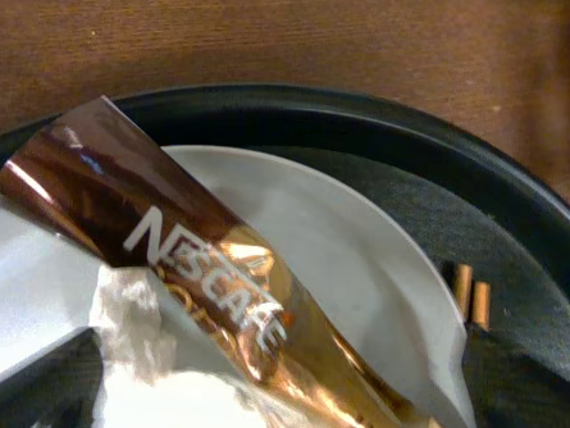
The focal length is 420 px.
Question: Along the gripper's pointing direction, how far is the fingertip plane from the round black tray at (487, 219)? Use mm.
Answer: About 83 mm, forward only.

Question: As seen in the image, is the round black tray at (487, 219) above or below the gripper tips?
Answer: The round black tray at (487, 219) appears above the gripper tips in the image.

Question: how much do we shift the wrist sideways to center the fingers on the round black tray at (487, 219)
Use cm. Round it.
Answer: About 9 cm right, I think.

